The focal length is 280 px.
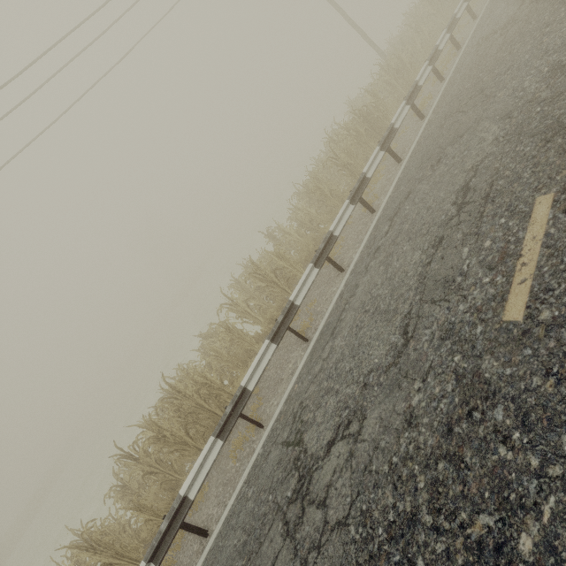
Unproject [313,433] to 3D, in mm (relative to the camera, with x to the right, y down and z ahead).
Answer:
(457, 2258, 4238)

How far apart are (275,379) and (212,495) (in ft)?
8.59

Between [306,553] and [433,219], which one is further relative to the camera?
[433,219]

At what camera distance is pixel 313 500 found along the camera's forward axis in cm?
351

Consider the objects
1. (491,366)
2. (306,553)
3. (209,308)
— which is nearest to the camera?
(491,366)

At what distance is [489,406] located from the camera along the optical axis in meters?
2.56

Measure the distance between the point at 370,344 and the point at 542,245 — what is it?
238cm

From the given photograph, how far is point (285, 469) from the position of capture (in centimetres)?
429

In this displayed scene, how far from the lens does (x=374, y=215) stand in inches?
298

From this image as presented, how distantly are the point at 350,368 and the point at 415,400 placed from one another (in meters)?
1.31

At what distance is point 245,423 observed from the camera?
6.60 metres

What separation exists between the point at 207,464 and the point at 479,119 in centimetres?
850

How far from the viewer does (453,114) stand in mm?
6941

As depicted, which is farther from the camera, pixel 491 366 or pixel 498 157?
pixel 498 157

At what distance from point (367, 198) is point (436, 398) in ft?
23.2

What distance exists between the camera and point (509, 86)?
18.2 ft

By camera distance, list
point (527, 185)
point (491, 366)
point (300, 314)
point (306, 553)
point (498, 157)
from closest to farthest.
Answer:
point (491, 366) < point (306, 553) < point (527, 185) < point (498, 157) < point (300, 314)

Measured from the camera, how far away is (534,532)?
6.29ft

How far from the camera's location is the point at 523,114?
15.3ft

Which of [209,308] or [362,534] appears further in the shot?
[209,308]
